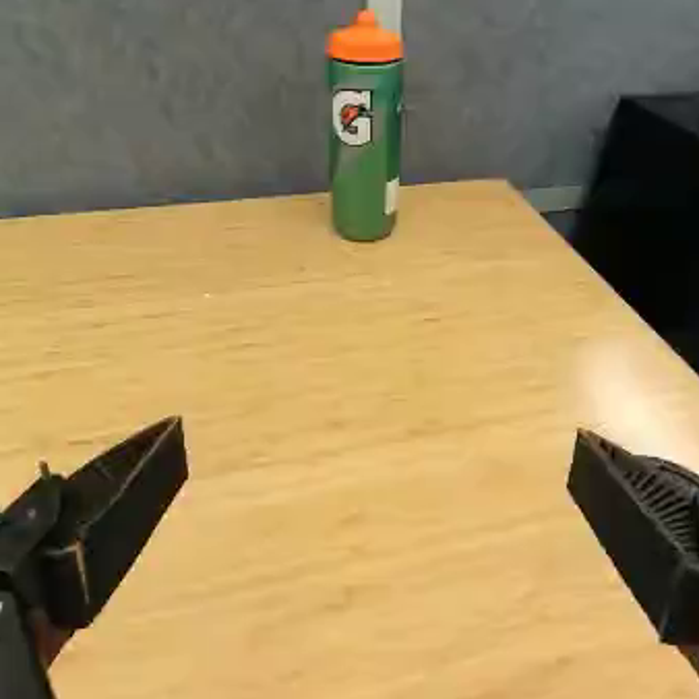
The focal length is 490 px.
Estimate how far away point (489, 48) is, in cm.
62.5
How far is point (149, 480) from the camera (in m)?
0.15
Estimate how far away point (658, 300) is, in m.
0.68
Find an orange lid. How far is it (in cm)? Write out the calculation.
Location: (365, 42)
Edge pixels: (329, 36), (398, 36)
Size in the image = 398 - 329 = 69 px
True size ~ 6.3 cm
Depth = focal length * true size / size in the image = 490 * 6.3 / 69 = 44.7 cm
